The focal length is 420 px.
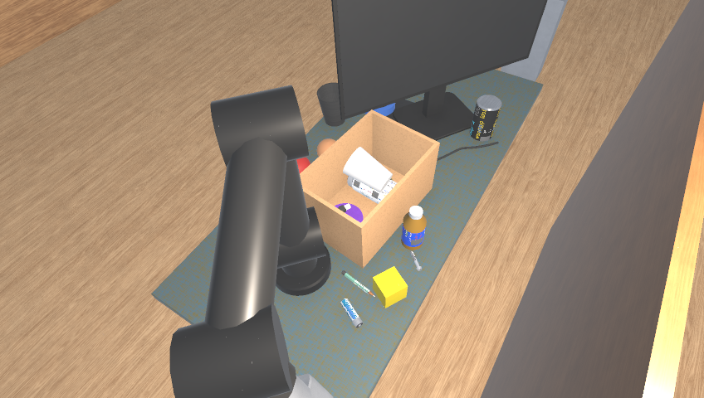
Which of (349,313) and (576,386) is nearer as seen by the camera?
(576,386)

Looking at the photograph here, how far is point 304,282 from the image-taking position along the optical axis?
36.48 inches

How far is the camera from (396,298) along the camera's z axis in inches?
35.86

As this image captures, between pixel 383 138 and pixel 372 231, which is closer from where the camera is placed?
pixel 372 231

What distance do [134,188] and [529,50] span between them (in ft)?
5.975

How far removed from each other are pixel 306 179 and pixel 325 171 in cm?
6.6

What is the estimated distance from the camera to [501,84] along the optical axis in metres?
1.368

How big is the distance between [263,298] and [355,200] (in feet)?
1.991

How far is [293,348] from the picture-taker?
874mm

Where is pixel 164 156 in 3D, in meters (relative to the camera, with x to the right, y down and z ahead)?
(-0.971, -0.222, 2.177)

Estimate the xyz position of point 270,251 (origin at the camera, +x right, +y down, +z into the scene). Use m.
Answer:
(-0.105, 0.068, 0.539)

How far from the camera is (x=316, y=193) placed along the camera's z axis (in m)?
1.028

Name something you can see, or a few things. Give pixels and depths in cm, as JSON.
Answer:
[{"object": "battery", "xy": [351, 313], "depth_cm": 89.7}, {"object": "can", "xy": [485, 118], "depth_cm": 114.3}, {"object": "monitor", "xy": [425, 54], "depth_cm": 107.0}, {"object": "cup", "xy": [330, 108], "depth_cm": 120.9}]

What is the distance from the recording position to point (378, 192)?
103.7 cm

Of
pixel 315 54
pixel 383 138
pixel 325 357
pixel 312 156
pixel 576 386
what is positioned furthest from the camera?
pixel 315 54

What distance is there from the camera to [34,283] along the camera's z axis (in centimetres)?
175.4

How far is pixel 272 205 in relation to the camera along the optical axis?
1.829ft

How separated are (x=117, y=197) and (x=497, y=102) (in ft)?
5.838
